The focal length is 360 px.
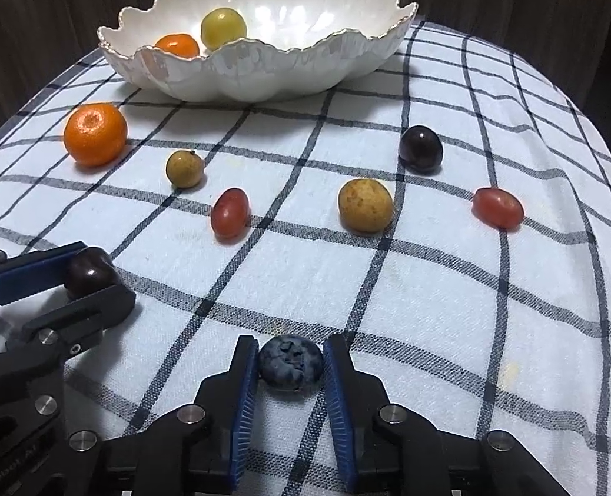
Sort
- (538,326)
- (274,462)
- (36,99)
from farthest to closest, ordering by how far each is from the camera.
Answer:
(36,99), (538,326), (274,462)

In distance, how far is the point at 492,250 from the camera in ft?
0.54

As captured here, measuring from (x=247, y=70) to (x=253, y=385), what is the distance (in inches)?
7.11

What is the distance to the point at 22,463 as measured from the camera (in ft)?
0.20

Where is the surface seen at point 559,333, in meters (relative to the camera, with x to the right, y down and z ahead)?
(0.115, 0.038, 0.131)

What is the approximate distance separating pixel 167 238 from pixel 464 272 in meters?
0.15

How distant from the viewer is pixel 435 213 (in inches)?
7.18

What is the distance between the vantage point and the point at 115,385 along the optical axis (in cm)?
12.4

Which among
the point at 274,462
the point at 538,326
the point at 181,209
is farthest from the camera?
the point at 181,209

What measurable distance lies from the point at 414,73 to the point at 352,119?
0.367 ft

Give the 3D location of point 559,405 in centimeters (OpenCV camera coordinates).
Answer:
(10.3, 6.3, 10.9)

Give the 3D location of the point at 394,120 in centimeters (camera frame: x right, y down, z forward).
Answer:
(6.4, -9.0, 24.3)

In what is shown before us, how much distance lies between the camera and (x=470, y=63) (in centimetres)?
31.8

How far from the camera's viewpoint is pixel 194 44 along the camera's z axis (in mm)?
281

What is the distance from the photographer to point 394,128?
23.6cm

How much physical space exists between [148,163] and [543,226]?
24.6 cm

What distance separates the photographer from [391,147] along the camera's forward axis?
22.2 cm

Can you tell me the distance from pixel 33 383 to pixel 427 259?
0.17 meters

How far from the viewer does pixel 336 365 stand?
0.318 feet

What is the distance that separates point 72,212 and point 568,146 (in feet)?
1.18

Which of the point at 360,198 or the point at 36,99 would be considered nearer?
the point at 360,198

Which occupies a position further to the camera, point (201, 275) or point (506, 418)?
point (201, 275)

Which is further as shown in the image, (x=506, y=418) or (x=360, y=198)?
(x=360, y=198)
